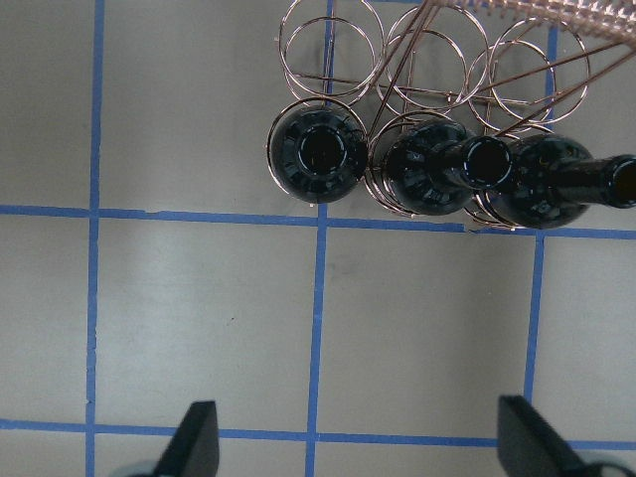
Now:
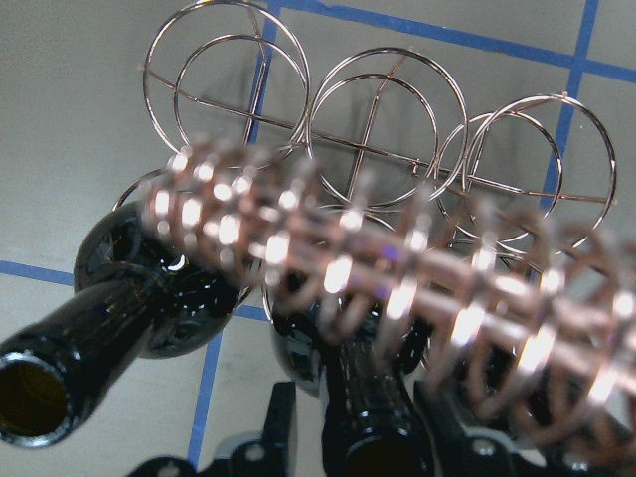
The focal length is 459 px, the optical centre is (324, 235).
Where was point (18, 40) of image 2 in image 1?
[155, 50]
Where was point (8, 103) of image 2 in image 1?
[153, 96]
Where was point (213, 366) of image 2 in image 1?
[322, 267]
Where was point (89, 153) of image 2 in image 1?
[215, 123]
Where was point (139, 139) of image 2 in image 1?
[249, 108]
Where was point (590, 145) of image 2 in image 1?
[574, 63]
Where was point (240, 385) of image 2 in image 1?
[344, 278]
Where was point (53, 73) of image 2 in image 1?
[182, 70]
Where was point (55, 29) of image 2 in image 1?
[180, 39]
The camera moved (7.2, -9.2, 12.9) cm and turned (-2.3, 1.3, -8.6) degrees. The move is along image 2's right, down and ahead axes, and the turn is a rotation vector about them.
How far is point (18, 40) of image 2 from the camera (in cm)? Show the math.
Same point in image 1: (155, 50)
Lens distortion: small
With the camera's turn undone = (155, 50) rotated by (2.3, -1.3, 8.6) degrees = (172, 2)
Disparity in x = 172 - 18 = 154 px
Pixels from centre = 172 - 324 = -152 px
Depth = (focal length · move right - pixels from centre · move ahead) / disparity = (459 · 7.2 - (-152) · 12.9) / 154 = (3304.8 - (-1960.8)) / 154 = 5265.6 / 154 = 34.2 cm
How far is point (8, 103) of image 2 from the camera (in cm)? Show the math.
Same point in image 1: (153, 96)
Lens distortion: small
With the camera's turn undone = (153, 96) rotated by (2.3, -1.3, 8.6) degrees = (163, 49)
Disparity in x = 163 - 8 = 155 px
Pixels from centre = 163 - 324 = -161 px
Depth = (focal length · move right - pixels from centre · move ahead) / disparity = (459 · 7.2 - (-161) · 12.9) / 155 = (3304.8 - (-2076.9)) / 155 = 5381.7 / 155 = 34.7 cm
